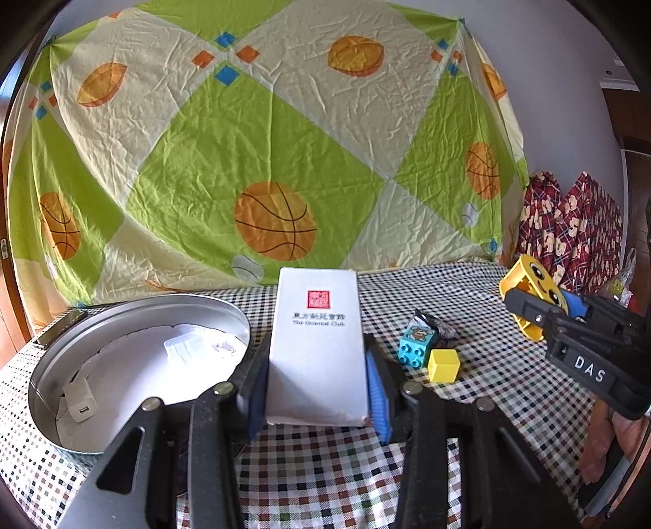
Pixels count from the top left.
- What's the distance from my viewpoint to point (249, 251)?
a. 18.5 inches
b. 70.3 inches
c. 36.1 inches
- a. 18.5 inches
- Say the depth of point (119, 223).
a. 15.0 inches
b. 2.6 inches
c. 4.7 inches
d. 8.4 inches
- a. 15.0 inches
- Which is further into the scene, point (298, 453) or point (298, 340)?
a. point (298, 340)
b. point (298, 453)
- b. point (298, 453)
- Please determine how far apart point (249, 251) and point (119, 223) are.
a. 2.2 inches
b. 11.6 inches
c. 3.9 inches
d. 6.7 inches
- b. 11.6 inches
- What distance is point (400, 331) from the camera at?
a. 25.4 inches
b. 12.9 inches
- b. 12.9 inches
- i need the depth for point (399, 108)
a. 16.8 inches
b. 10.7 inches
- a. 16.8 inches
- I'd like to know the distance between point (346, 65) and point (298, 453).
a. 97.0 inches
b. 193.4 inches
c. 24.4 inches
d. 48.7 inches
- c. 24.4 inches
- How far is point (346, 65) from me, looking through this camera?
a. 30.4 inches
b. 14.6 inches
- b. 14.6 inches
